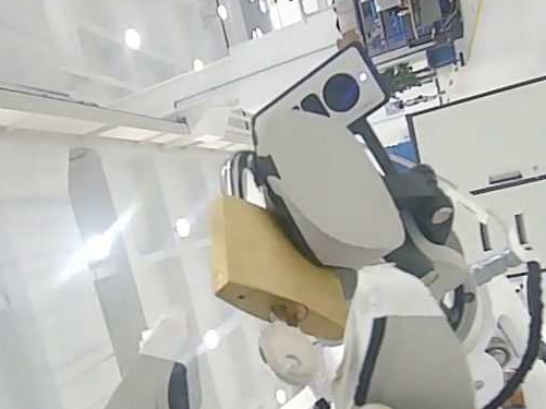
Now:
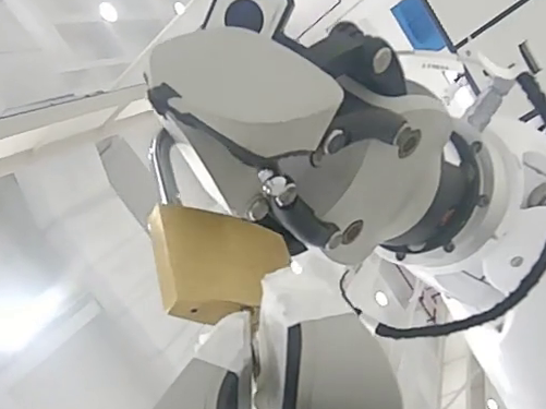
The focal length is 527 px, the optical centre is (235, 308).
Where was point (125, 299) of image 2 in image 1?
[41, 307]
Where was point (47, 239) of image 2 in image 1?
out of view
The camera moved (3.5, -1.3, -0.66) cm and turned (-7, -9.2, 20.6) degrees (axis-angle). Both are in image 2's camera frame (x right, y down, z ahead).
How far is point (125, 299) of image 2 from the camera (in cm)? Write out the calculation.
In image 1: (41, 307)
Lens distortion: small
With the camera's turn undone = (41, 307) rotated by (7, 9.2, -20.6) degrees = (131, 296)
Disparity in x = 131 - 125 = 6 px, too small to triangulate
Depth by eye: about 434.3 cm
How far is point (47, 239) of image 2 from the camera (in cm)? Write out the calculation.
In image 1: out of view, so can't triangulate
Depth by eye: about 417.1 cm
